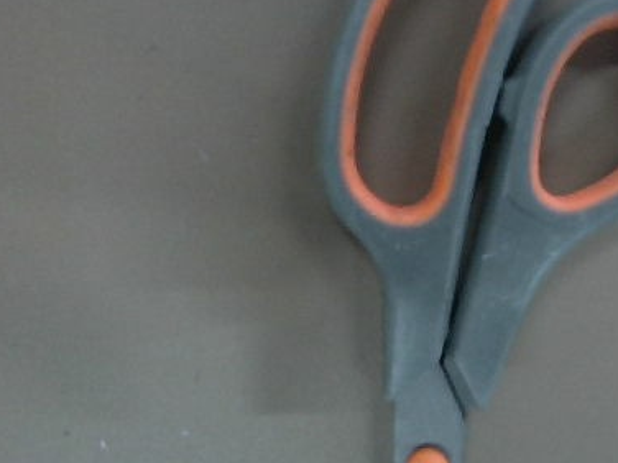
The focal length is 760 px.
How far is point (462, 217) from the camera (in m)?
0.15
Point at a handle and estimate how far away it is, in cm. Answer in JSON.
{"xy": [411, 240], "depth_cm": 15.4}
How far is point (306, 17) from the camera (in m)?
0.15
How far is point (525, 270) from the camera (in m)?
0.16
